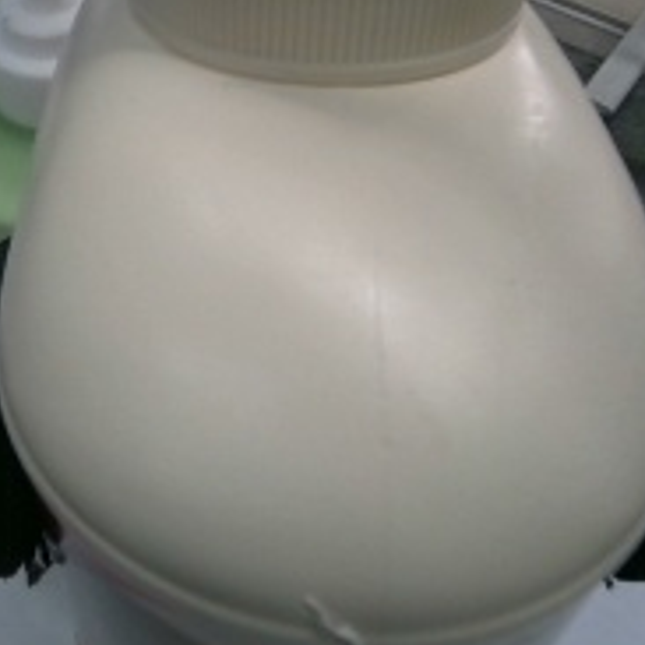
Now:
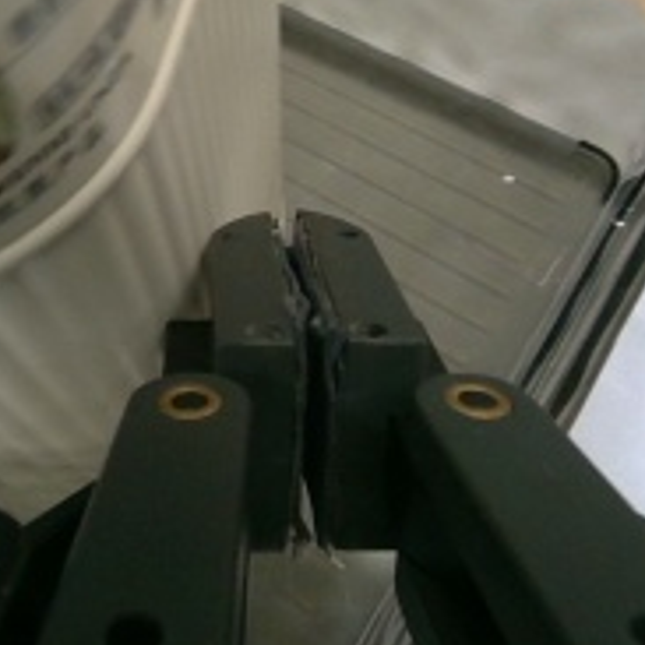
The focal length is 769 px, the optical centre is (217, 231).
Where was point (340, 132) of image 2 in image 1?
hidden
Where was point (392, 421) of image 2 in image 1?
on the gripper
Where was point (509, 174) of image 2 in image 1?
hidden
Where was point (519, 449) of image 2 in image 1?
on the gripper
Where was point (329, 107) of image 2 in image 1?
hidden
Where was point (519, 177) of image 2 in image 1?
hidden
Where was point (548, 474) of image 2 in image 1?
on the gripper
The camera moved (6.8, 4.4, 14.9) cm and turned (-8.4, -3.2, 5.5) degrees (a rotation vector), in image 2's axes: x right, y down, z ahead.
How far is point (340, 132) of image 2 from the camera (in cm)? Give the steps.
Same point in image 1: hidden, so can't triangulate
Depth by eye ≈ 20.4 cm
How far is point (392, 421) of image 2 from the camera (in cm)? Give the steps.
Same point in image 1: it moves with the camera, so can't triangulate
Depth by eye ≈ 7.7 cm
